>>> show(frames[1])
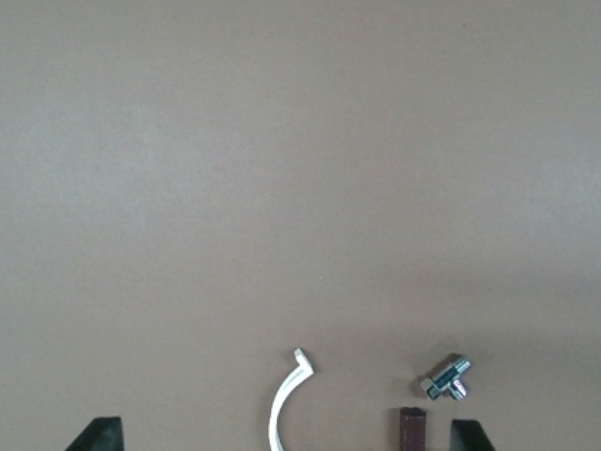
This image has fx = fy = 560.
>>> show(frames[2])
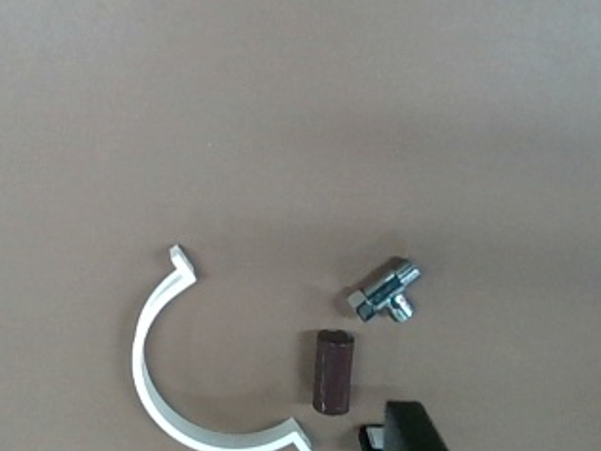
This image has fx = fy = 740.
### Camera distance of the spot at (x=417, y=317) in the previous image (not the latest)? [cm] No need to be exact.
61 centimeters.

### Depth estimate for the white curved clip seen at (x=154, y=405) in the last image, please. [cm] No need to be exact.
58 centimeters.

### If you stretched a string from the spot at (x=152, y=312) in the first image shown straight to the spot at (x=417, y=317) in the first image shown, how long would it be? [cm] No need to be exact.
30 centimeters.

